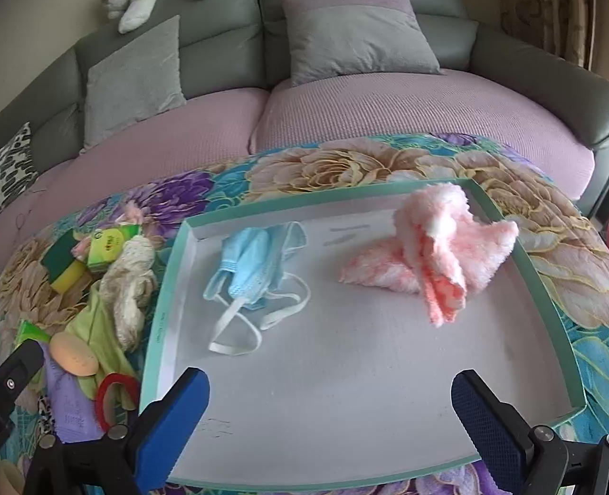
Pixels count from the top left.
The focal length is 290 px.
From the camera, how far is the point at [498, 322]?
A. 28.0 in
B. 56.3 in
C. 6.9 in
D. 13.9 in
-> C
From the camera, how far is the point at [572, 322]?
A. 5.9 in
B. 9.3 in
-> A
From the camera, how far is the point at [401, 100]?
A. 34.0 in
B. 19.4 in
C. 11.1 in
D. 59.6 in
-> B
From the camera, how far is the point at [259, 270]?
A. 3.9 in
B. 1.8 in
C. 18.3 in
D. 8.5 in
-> D
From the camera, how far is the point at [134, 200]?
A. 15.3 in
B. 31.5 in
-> A
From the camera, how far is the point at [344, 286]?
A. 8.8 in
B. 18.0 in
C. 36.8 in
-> A
